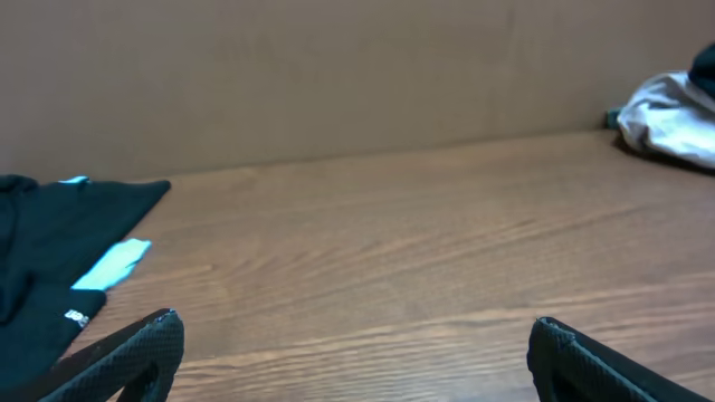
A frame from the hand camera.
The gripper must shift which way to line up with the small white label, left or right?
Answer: left
